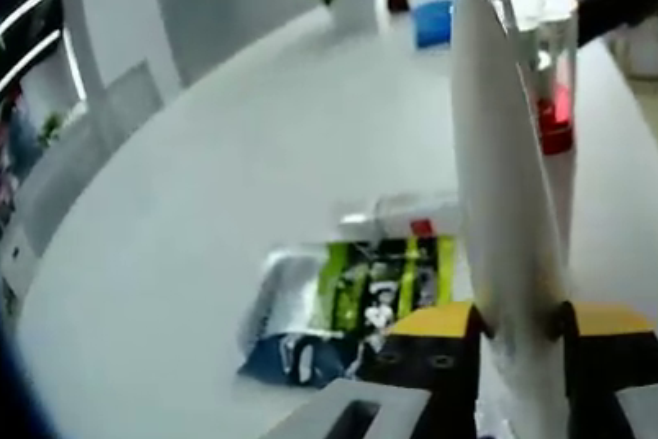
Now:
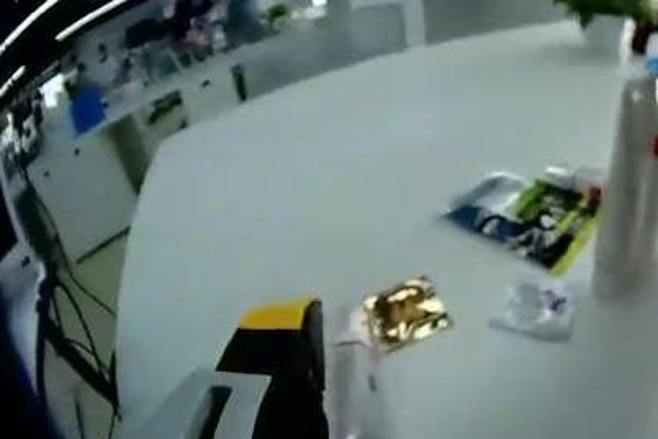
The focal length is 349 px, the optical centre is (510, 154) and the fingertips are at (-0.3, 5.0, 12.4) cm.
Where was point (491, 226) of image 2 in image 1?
[307, 363]
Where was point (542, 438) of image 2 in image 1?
out of view
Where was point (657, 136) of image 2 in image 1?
[538, 99]
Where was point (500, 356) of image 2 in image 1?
out of view
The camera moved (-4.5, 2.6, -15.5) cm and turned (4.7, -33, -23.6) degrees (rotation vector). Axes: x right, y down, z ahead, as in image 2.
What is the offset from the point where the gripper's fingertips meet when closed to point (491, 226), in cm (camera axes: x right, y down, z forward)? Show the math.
Match in image 1: (307, 363)
Lens distortion: too large to triangulate
Depth: about 35.5 cm
Right of the camera = (x - centre x) * depth / focal length = (491 - 510) * 35.5 / 349 = -1.9 cm
Down from the camera = (y - centre y) * depth / focal length = (226 - 154) * 35.5 / 349 = 7.3 cm
Offset = (right, down, depth) - fingertips = (-1.9, 7.3, 35.5) - (-0.3, 5.0, 12.4) = (-1.6, 2.3, 23.1) cm
Between the fingers? no
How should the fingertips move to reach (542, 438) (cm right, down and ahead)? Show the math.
Match in image 1: out of view, so can't triangulate
Depth: about 16.9 cm
Right of the camera: about 2.1 cm
Down from the camera: about 18.3 cm
Offset = (right, down, depth) - fingertips = (2.1, 18.3, 16.9) - (-0.3, 5.0, 12.4) = (2.4, 13.3, 4.5) cm
Between the fingers? no
